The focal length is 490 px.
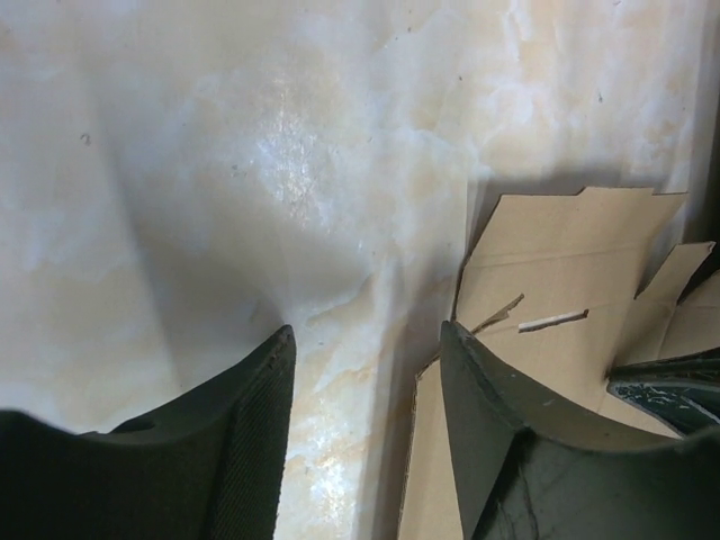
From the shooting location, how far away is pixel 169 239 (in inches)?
4.89

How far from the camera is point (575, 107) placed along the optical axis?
0.185 m

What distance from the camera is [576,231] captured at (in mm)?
203

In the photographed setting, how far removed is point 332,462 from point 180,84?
0.455ft

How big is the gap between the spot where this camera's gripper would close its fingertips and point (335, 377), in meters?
0.029

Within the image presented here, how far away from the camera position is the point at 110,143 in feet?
0.362

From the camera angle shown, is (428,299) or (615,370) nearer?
(428,299)

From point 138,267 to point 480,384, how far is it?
0.286 feet

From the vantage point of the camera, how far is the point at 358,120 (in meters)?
0.140

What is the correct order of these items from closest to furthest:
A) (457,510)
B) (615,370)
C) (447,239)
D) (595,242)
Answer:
(447,239)
(595,242)
(457,510)
(615,370)

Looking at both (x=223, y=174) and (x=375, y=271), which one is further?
(x=375, y=271)

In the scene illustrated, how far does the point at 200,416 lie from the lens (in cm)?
7.7

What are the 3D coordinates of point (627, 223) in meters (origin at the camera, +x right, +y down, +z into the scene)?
(0.123, -0.022, 0.220)

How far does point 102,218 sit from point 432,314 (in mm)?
115

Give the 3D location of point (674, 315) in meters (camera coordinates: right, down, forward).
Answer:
(0.185, 0.027, 0.280)

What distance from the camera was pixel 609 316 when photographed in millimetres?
247

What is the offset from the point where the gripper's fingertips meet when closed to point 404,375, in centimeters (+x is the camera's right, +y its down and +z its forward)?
(1.4, 2.1, 3.8)

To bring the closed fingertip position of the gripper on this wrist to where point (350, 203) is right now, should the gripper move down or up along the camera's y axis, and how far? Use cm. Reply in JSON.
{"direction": "up", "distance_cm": 4.0}

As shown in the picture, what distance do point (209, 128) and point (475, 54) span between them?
88 millimetres

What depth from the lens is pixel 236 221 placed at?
132 mm

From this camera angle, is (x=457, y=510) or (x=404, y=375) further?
(x=457, y=510)

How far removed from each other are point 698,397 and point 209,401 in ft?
0.788

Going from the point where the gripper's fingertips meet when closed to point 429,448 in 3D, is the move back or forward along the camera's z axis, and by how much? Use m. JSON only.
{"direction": "forward", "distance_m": 0.062}

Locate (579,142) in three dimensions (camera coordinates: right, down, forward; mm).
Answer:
(89, -52, 194)

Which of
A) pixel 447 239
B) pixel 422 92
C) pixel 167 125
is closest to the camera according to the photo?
pixel 167 125

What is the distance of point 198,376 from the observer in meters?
0.142

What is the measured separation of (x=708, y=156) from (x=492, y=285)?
159 mm
